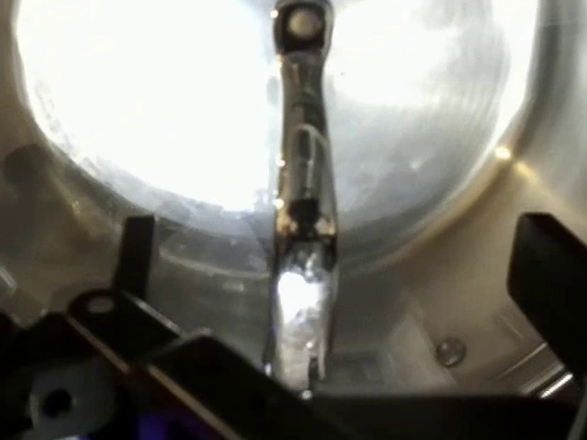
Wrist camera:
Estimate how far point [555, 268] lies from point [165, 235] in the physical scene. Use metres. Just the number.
0.229
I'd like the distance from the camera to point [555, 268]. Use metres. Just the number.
0.152
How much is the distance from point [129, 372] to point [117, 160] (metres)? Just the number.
0.246
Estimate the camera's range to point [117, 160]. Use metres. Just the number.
0.327
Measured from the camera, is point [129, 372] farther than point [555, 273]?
no
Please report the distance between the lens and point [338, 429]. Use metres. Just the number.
0.081
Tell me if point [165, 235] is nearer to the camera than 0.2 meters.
no
